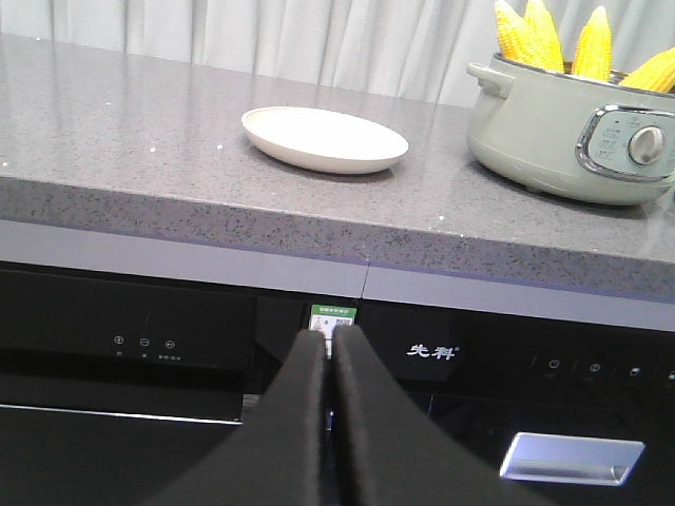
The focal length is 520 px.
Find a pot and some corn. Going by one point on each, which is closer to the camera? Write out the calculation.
Pot: pixel (567, 136), depth ~ 55.0 cm
Corn: pixel (592, 63), depth ~ 67.5 cm
Compare the depths: 55.0 < 67.5
Answer: pot
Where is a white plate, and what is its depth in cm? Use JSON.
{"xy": [317, 139], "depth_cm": 64.8}
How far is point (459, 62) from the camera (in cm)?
102.5
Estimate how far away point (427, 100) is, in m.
1.060
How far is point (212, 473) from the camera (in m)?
0.065
